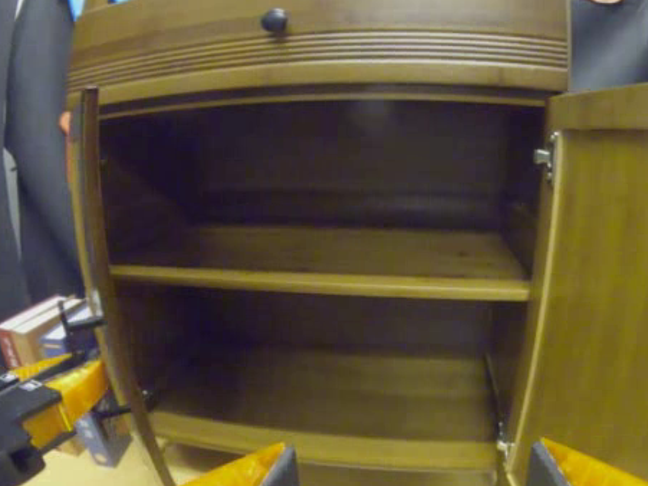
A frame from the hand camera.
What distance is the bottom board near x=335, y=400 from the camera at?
about 27.7 inches
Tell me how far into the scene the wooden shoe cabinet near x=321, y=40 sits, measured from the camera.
about 16.5 inches
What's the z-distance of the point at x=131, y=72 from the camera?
about 18.3 inches
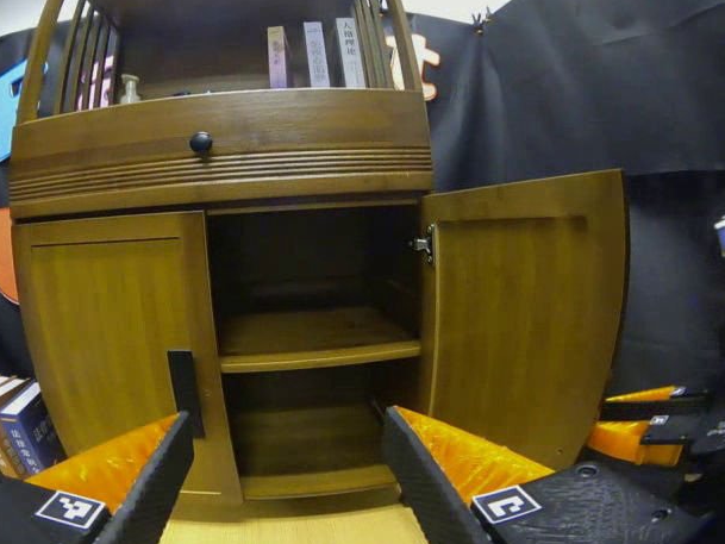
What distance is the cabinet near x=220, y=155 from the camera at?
about 15.0 inches
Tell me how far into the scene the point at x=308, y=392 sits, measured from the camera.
about 32.2 inches
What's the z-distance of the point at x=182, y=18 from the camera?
about 21.9 inches
